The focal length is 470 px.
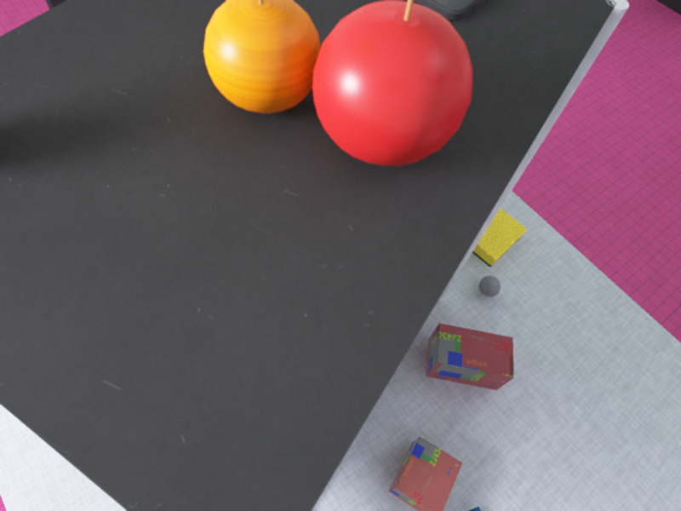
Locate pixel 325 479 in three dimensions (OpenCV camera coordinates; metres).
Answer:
(-0.006, 0.088, 0.187)

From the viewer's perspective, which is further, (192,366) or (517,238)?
(517,238)

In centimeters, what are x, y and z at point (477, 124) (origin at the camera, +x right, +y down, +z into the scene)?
(8.6, -8.2, 29.8)

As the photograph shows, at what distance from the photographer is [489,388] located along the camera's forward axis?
2.614 feet

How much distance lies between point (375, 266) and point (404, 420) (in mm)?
587

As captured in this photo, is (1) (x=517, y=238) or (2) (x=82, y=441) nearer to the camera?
(2) (x=82, y=441)

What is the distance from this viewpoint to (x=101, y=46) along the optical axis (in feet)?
0.994

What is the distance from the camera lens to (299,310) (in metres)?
0.222

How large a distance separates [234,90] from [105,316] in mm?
132

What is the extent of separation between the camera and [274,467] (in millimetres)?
187

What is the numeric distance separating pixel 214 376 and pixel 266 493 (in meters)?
0.051

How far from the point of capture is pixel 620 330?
878 millimetres

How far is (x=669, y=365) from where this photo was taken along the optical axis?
2.790 ft

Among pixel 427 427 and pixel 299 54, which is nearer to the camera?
pixel 299 54

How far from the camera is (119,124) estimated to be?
0.888 feet

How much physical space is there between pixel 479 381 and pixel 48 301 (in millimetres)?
690

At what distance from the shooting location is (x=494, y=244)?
915mm
